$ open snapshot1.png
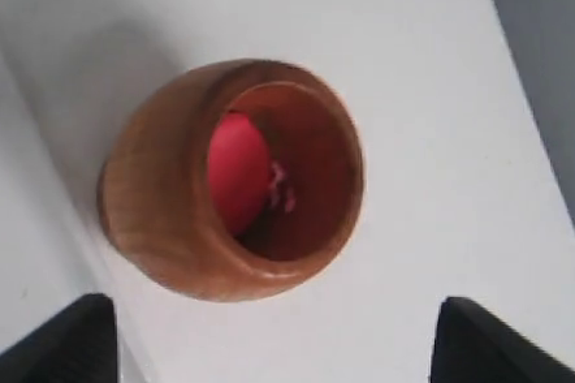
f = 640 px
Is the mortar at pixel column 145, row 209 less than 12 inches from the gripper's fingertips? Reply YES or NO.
YES
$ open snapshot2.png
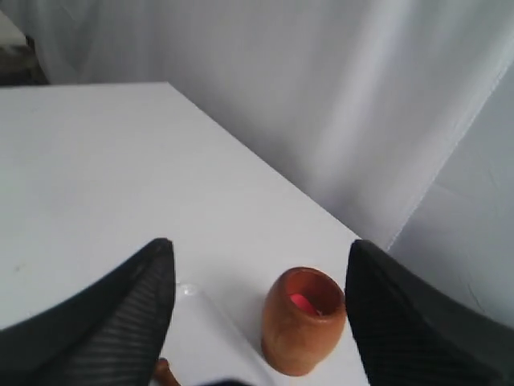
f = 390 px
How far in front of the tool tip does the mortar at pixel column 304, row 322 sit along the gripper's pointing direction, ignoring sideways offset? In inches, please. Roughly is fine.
11 inches
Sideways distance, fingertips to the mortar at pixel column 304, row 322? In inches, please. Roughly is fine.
2 inches right
